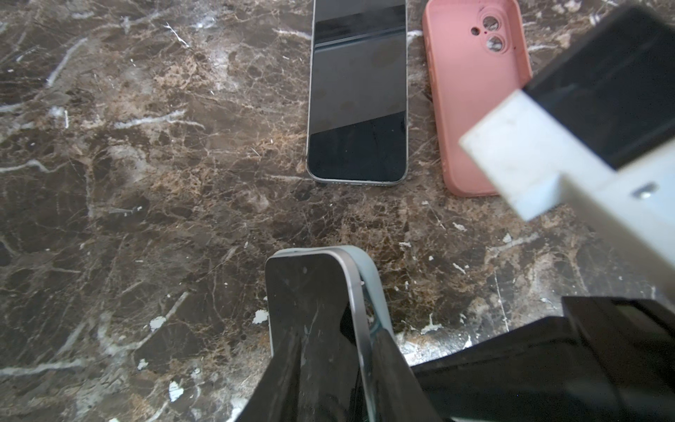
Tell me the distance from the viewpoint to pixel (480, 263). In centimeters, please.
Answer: approx. 16.5 cm
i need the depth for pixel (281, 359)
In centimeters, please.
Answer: approx. 7.7 cm
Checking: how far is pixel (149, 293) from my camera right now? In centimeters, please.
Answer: approx. 15.0 cm
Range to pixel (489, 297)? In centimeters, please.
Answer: approx. 16.2 cm
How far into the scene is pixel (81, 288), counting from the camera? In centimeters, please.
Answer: approx. 14.8 cm
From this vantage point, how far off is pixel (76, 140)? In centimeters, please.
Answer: approx. 16.1 cm
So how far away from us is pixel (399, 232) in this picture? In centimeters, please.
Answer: approx. 16.5 cm
